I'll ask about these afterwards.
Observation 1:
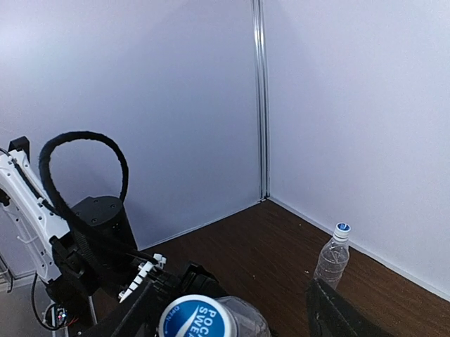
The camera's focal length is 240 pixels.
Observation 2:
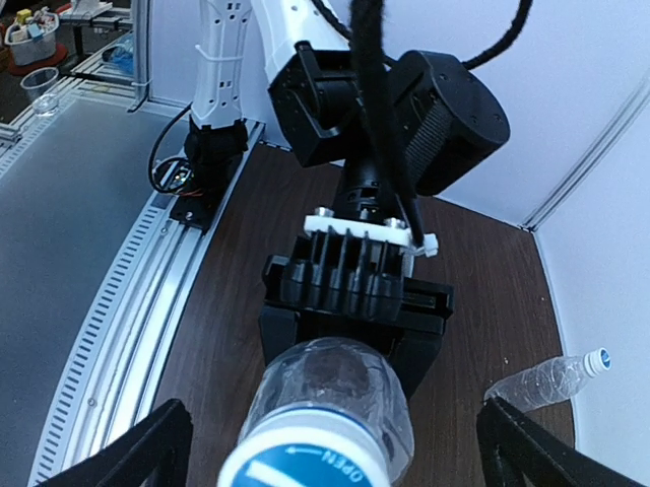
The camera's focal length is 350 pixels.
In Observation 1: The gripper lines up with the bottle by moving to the right.
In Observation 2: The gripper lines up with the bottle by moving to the right.
